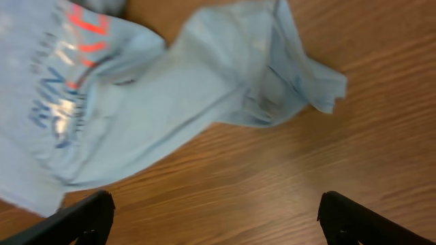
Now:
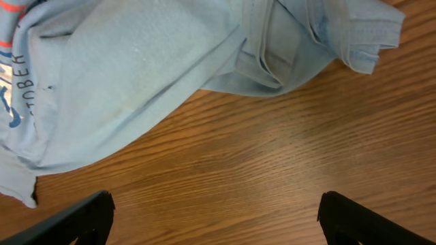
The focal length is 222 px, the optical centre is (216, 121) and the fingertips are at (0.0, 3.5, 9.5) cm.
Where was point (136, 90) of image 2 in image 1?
[169, 121]
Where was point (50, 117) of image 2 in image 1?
[95, 140]
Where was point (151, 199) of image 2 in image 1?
[165, 213]
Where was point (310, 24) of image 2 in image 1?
[291, 81]
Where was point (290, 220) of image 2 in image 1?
[283, 229]
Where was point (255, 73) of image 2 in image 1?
[255, 111]
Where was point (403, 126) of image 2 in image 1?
[359, 150]
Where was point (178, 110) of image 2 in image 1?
[196, 137]
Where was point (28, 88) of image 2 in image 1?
[80, 117]
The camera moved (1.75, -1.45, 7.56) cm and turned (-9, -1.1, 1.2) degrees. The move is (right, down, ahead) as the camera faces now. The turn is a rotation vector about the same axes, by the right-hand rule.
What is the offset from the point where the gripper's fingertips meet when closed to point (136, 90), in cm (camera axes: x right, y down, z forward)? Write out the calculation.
In image 1: (169, 121)
Lens distortion: small
Corrected for the turn = (169, 121) rotated by (9, 1.1, -1.2) degrees = (173, 87)
Disparity in x = 173 - 136 = 37 px
Pixels from centre = 173 - 216 = -43 px
Depth = (focal length · move right - pixels from centre · move ahead) / disparity = (222 · 1.75 - (-43) · 7.56) / 37 = (388.5 - (-325.08)) / 37 = 713.58 / 37 = 19.3 cm
Right of the camera = (x - centre x) · depth / focal length = (136 - 216) · 19.3 / 222 = -7.0 cm
Down from the camera = (y - centre y) · depth / focal length = (90 - 121) · 19.3 / 222 = -2.7 cm
From the fingertips = (right, down, depth) - fingertips = (-7.0, -2.7, 19.3) - (0.0, 3.5, 9.5) = (-7.0, -6.2, 9.8) cm
Would the fingertips close on that exact spot? no
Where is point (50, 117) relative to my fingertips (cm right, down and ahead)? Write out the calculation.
In image 1: (95, 140)
Lens distortion: small
Corrected for the turn = (95, 140) rotated by (9, 1.1, -1.2) degrees = (101, 107)
Disparity in x = 101 - 50 = 51 px
Pixels from centre = 101 - 216 = -115 px
Depth = (focal length · move right - pixels from centre · move ahead) / disparity = (222 · 1.75 - (-115) · 7.56) / 51 = (388.5 - (-869.4)) / 51 = 1257.9 / 51 = 24.7 cm
Right of the camera ≈ -18.7 cm
Down from the camera ≈ -0.5 cm
From the fingertips = (right, down, depth) - fingertips = (-18.7, -0.5, 24.7) - (0.0, 3.5, 9.5) = (-18.7, -4.0, 15.2) cm
Would the fingertips close on that exact spot? no
